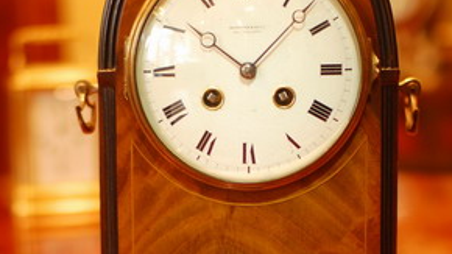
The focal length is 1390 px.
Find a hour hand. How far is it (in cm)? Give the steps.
Location: (212, 42)
Endpoints: (187, 24), (240, 66)
Span in the image = √((240 − 187)² + (66 − 24)²) = 68 px
True span ≈ 3.7 cm
Distance = focal length × true span ÷ span in the image = 1390 × 3.7 ÷ 68 = 75.6 cm
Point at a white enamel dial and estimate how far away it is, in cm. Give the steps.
Location: (248, 69)
Endpoints: (145, 13), (348, 123)
Span in the image = √((348 − 145)² + (123 − 13)²) = 231 px
True span ≈ 12.7 cm
Distance = focal length × true span ÷ span in the image = 1390 × 12.7 ÷ 231 = 76.4 cm
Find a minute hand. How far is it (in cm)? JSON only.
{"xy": [284, 33], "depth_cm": 76.6}
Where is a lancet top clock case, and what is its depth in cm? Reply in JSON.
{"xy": [248, 142], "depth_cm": 77.0}
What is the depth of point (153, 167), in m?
0.774
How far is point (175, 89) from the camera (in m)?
0.769
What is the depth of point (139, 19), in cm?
76.2
